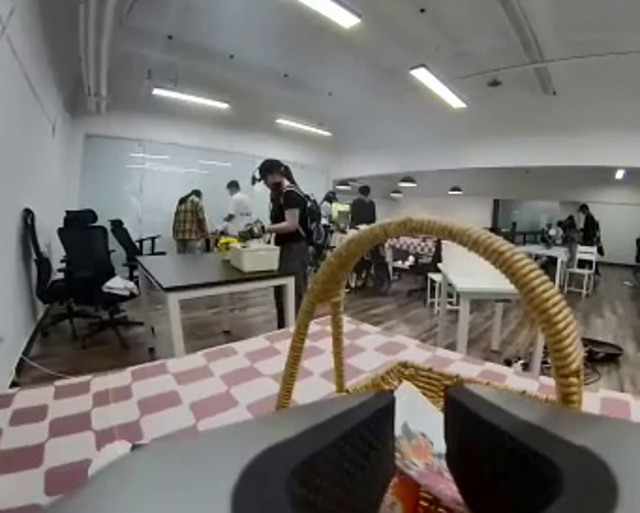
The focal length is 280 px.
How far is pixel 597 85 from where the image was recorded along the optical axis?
2361 millimetres

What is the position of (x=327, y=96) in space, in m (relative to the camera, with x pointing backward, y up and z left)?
(-5.161, 3.094, -0.011)

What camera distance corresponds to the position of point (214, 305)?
10.849 ft

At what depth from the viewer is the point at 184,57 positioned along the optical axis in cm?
410.9

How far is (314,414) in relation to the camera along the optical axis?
3.36 inches

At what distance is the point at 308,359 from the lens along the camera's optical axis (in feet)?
2.25

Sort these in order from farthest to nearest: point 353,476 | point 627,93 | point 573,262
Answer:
1. point 573,262
2. point 627,93
3. point 353,476

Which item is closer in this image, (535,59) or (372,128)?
(535,59)

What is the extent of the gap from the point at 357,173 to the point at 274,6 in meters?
3.42

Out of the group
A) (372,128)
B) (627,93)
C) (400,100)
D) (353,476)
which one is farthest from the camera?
(372,128)

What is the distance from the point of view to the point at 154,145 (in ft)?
15.12

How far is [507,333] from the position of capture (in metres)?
2.27

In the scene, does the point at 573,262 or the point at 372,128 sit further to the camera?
the point at 372,128

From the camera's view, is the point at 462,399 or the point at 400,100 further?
the point at 400,100

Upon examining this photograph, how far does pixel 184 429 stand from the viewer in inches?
17.45

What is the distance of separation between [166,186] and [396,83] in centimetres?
422.5

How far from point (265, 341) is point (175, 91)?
4462mm

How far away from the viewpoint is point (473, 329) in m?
2.43

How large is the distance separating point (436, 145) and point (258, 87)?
11.551 ft

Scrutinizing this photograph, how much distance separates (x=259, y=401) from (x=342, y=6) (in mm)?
2583

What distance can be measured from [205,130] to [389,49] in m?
3.45

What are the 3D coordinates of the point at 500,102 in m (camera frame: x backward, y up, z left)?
(-3.671, 2.632, -2.838)

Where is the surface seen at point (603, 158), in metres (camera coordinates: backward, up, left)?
(-2.746, 1.544, -4.186)
